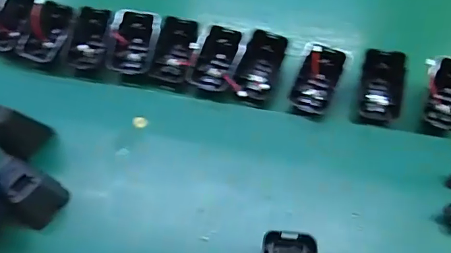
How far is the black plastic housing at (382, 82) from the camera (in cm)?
43.1
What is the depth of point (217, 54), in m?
0.431
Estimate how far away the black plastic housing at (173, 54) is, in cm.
45.6
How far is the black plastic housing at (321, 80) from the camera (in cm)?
43.2
